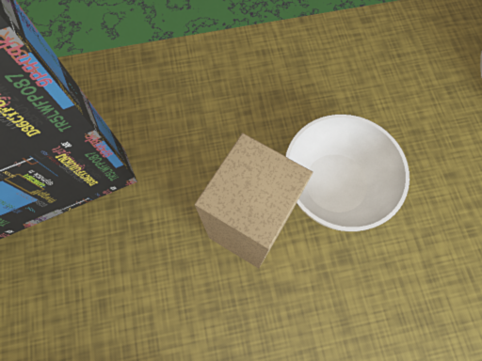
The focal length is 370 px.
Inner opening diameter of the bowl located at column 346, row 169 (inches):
4.3
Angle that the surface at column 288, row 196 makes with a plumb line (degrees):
90
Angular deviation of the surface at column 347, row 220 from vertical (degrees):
39
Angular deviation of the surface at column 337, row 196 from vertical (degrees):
90
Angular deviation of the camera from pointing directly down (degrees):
19
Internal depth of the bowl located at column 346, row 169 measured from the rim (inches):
1.5
